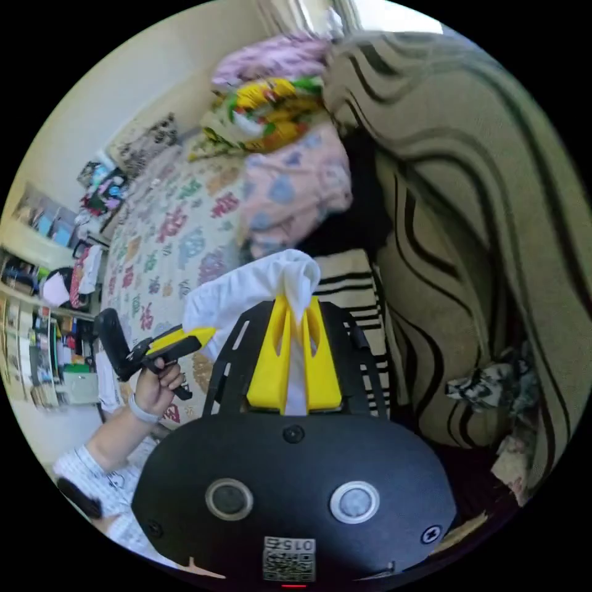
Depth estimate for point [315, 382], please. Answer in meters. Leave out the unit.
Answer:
0.065
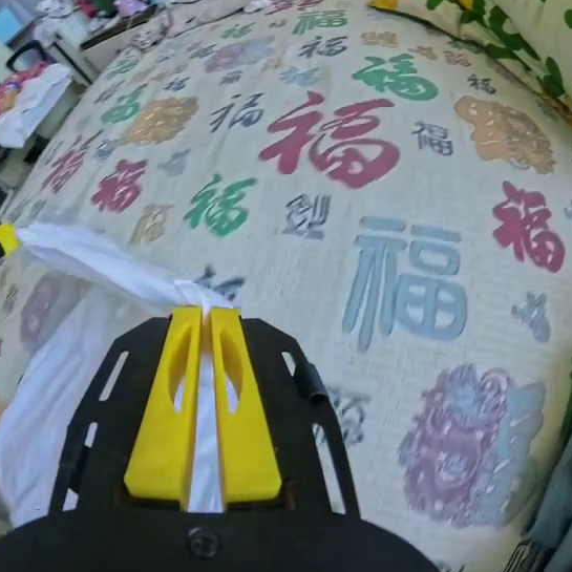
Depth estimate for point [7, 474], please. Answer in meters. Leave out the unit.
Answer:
0.295
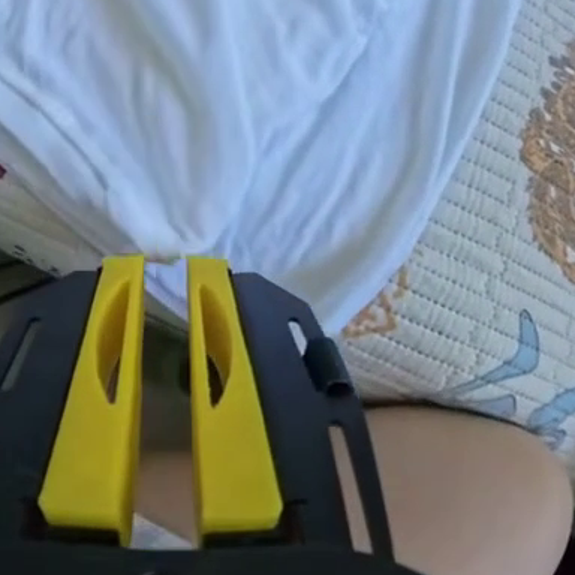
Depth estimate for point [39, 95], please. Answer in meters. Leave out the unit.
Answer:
0.174
